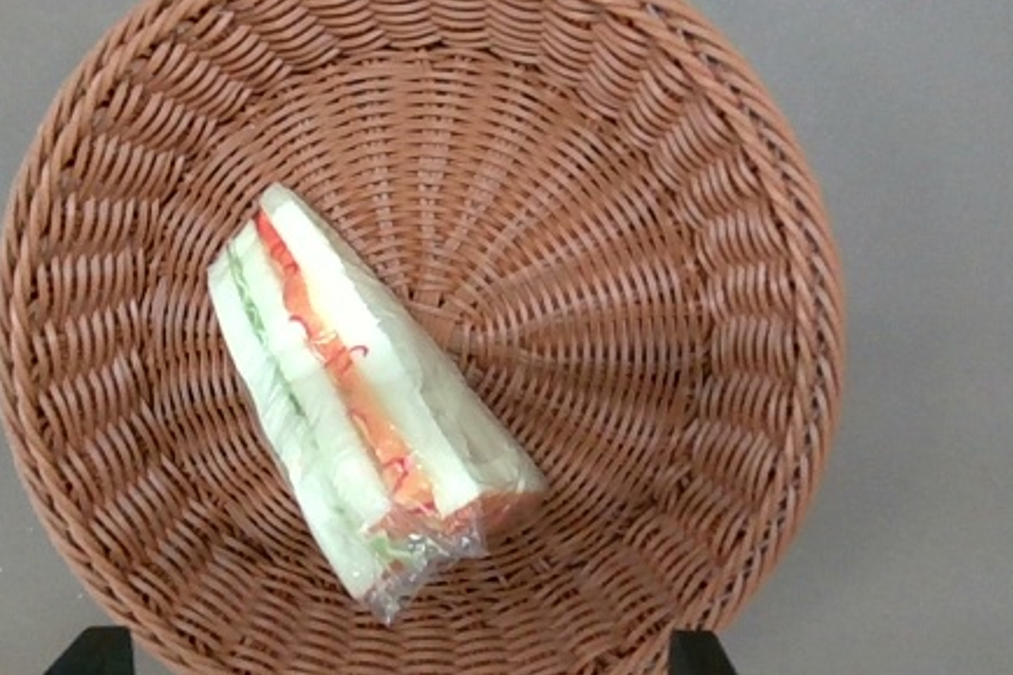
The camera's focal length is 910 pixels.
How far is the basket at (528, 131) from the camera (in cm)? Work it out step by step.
Physical size ≈ 29.1 cm
Edge pixels: (88, 589), (744, 64)
Size in pixels = √((744 − 88)² + (589 − 64)²) = 840 px
Distance = focal length × physical size ÷ size in pixels = 910 × 29.1 ÷ 840 = 31.5 cm
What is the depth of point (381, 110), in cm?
33.5
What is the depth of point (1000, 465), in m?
0.363
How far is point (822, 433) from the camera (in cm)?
30.4
